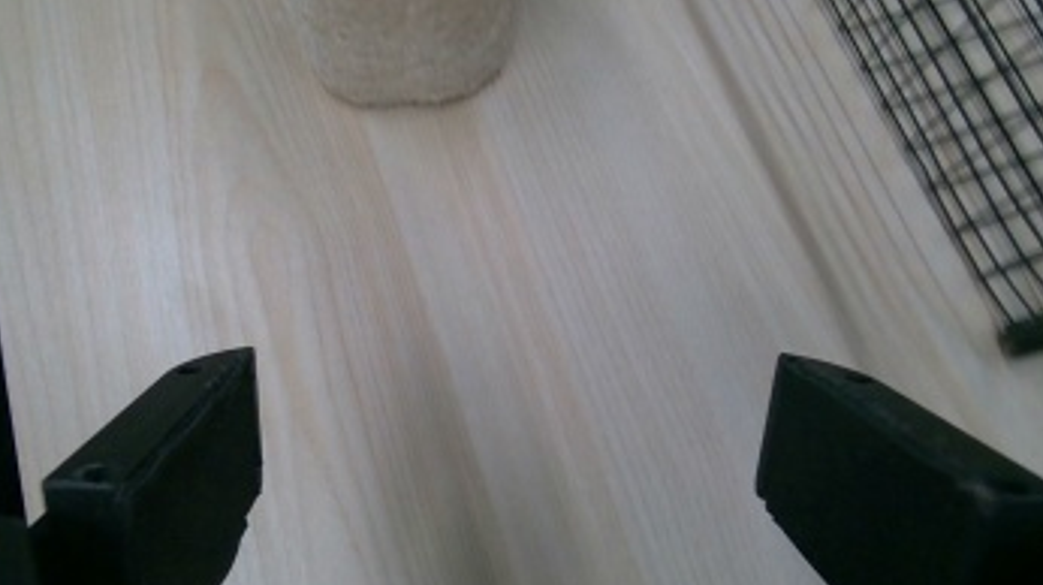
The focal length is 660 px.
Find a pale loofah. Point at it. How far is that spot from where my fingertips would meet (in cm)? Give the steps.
Where the fingertips would meet: at (496, 372), depth ≈ 11.2 cm
Pale loofah: at (405, 31), depth ≈ 15.2 cm
Ahead = object depth - fingertip depth = 15.2 - 11.2 = 4.0 cm
Right of the fingertips ≈ -1.8 cm
Down from the fingertips ≈ -7.7 cm
Distance = √(ahead² + right² + down²) = √(4.0² + (-1.8)² + (-7.7)²) = 8.9 cm
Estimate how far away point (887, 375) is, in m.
0.16
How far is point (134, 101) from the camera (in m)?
0.18
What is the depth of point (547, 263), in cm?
17.1
